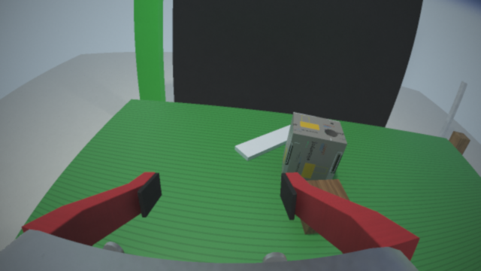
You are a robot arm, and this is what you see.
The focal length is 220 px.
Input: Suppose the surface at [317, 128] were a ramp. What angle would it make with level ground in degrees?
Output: 0
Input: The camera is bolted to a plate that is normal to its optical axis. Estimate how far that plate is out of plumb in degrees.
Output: 33
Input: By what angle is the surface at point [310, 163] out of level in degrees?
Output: 90
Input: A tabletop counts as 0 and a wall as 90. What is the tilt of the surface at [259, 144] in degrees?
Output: 0
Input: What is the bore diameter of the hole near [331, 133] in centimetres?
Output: 2
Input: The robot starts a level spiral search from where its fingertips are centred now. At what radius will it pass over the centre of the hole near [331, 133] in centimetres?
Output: 19
